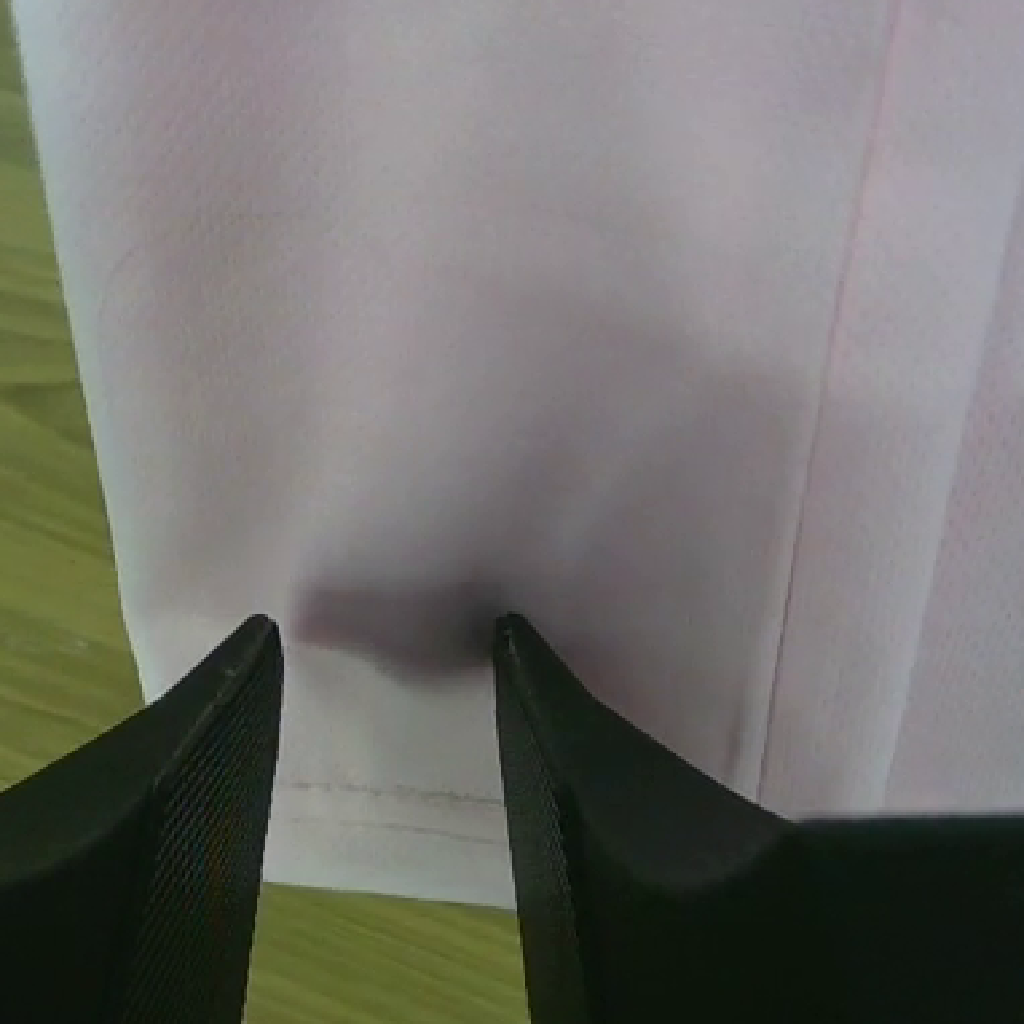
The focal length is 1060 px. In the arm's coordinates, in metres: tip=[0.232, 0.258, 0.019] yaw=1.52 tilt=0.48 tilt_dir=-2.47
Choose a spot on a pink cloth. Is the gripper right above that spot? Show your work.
Pink cloth: pixel (725, 266)
Where the gripper would land: (408, 598)
Offset right in the image ≈ 0.039 m
Offset up in the image ≈ 0.053 m
Image right, in the arm's axes = (cos(yaw), sin(yaw)) = (cos(1.52), sin(1.52)) = (0.051, 0.999)
Image up, in the arm's axes = (-sin(yaw), cos(yaw)) = (-0.999, 0.051)
Move = offset right · image right + offset up · image up = 0.039 · (0.051, 0.999) + 0.053 · (-0.999, 0.051) = (-0.051, 0.042) m
Goal = tip + move = (0.232, 0.258) + (-0.051, 0.042) = (0.181, 0.300) m
Length of the move = √((-0.051)² + 0.042²) = 0.066 m
Lined up (within 0.02 m)? 0.066 ≥ 0.02, so no
